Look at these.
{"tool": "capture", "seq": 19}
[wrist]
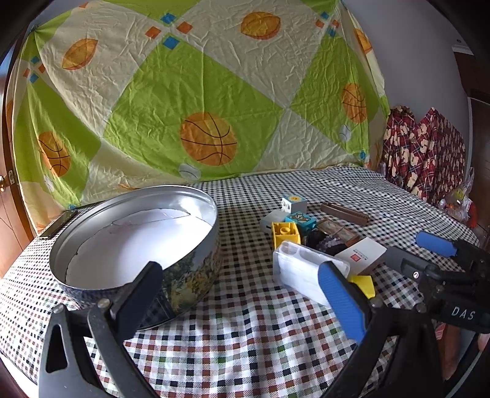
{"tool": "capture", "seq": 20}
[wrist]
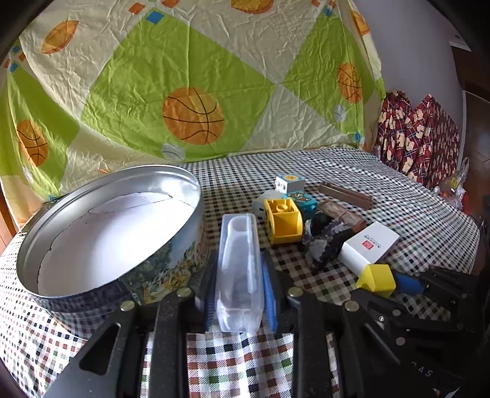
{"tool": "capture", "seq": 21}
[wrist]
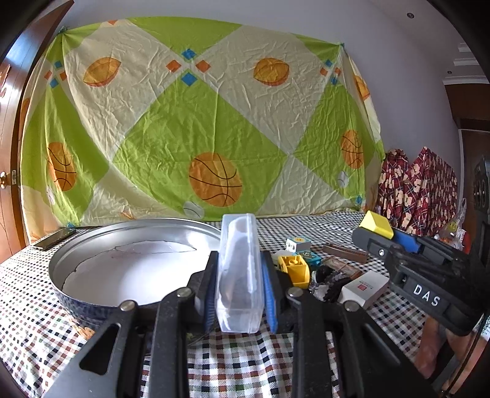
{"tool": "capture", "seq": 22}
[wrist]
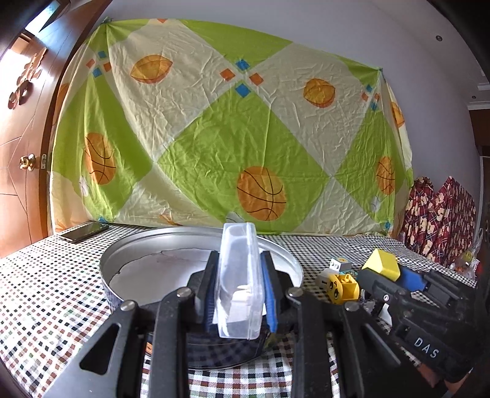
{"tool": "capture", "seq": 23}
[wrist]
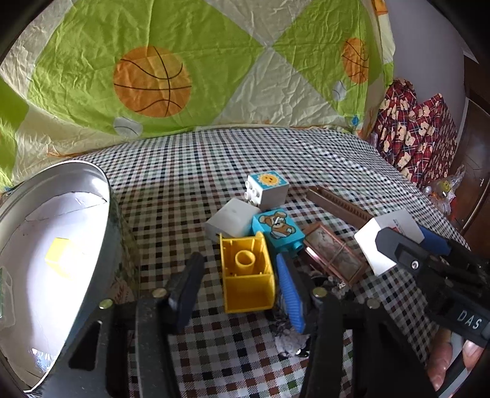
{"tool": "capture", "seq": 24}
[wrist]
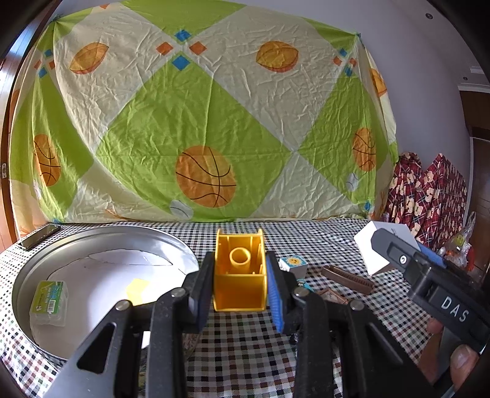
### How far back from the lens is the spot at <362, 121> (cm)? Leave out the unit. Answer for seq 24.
51.6

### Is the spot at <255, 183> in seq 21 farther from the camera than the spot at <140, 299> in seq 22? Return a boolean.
True

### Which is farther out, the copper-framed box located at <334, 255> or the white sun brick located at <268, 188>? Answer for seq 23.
white sun brick

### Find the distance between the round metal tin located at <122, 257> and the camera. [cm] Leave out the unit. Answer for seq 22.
25.2

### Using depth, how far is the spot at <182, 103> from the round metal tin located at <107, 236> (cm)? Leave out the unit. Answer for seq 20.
34.8

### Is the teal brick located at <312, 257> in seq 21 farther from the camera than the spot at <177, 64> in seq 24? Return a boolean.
False

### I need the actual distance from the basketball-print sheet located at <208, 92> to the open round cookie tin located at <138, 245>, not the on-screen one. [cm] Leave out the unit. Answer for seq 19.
41.2

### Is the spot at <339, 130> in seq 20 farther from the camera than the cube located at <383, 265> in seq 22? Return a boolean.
True

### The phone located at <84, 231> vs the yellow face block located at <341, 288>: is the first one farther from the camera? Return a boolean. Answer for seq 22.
True

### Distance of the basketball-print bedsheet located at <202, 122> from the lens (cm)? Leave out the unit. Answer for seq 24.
41.6

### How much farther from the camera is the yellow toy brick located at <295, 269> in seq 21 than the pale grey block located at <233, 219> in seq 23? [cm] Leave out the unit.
5.8

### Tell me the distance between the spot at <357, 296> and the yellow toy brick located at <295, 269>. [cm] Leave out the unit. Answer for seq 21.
9.2

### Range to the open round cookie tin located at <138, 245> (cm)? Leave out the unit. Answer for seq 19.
27.6

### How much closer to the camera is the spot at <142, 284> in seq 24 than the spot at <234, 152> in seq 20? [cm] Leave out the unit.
32.1

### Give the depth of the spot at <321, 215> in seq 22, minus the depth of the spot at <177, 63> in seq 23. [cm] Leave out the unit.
33.1

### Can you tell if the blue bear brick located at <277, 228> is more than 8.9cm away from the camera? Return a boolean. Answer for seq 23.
True

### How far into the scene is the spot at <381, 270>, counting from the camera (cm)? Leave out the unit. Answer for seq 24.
11.9

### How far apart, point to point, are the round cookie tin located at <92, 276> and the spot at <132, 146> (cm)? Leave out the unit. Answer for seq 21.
36.3

